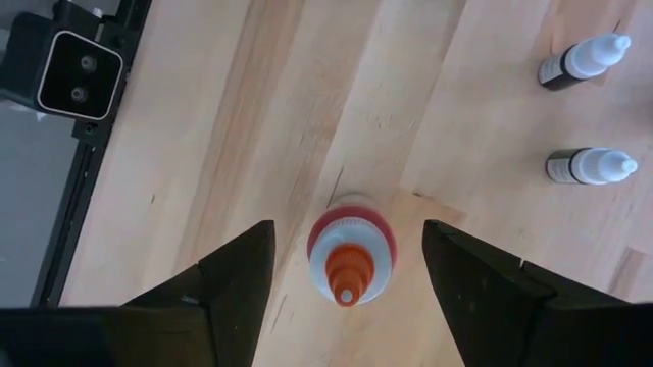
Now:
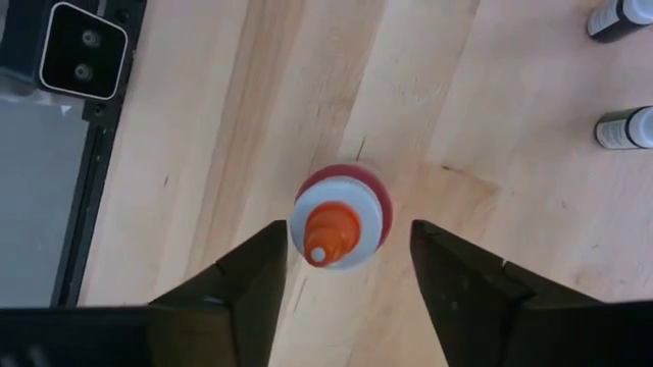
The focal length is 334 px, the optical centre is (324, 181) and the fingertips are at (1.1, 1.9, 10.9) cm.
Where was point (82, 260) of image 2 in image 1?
[63, 272]
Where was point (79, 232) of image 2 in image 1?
[61, 246]
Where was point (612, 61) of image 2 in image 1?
[559, 107]
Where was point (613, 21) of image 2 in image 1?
[558, 74]
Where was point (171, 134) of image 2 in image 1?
[160, 154]
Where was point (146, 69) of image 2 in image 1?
[139, 90]
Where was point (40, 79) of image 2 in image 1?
[38, 101]
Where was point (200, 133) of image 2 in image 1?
[188, 155]
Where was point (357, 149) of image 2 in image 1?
[336, 176]
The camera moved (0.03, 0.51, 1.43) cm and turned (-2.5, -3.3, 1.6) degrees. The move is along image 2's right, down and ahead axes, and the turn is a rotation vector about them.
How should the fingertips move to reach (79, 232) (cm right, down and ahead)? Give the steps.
In image 1: (61, 246)
Lens distortion: small
Corrected for the turn = (61, 246) rotated by (2.5, 3.3, -1.6) degrees = (94, 235)
Parallax in x = 94 − 79 = 15 px
Pixels from centre = 94 − 324 = -230 px
Depth = (focal length × move right − pixels from centre × move ahead) ÷ parallax = (334 × 0.03 − (-230) × 1.43) ÷ 15 = (10.02 − (-328.9)) ÷ 15 = 338.92 ÷ 15 = 22.6 cm
Right of the camera ≈ -16.9 cm
Down from the camera ≈ 3.6 cm
From the fingertips = (right, down, depth) − fingertips = (-16.9, 3.6, 22.6) − (1.1, 1.9, 10.9) = (-18.0, 1.7, 11.7) cm
Would the fingertips close on that exact spot? no
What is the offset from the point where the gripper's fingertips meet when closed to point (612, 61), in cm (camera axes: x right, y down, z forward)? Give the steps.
In image 1: (559, 107)
Lens distortion: small
Corrected for the turn = (559, 107) rotated by (2.5, 3.3, -1.6) degrees = (589, 81)
Parallax in x = 589 − 612 = -23 px
Pixels from centre = 589 − 324 = 265 px
Depth = (focal length × move right − pixels from centre × move ahead) ÷ parallax = (334 × 0.03 − 265 × 1.43) ÷ (-23) = (10.02 − 378.95) ÷ (-23) = -368.93 ÷ (-23) = 16.0 cm
Right of the camera ≈ 14.0 cm
Down from the camera ≈ -5.8 cm
From the fingertips = (right, down, depth) − fingertips = (14.0, -5.8, 16.0) − (1.1, 1.9, 10.9) = (12.9, -7.7, 5.1) cm
Would the fingertips close on that exact spot? no
